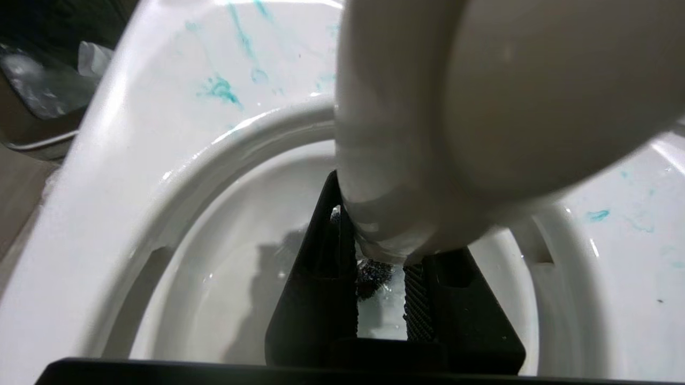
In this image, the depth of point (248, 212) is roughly 0.27 m.
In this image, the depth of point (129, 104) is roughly 0.19 m.
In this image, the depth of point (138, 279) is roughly 0.20 m.
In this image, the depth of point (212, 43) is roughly 0.20 m.
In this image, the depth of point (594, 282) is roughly 0.21 m.
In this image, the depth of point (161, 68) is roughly 0.19 m.
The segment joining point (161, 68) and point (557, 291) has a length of 0.29 m.
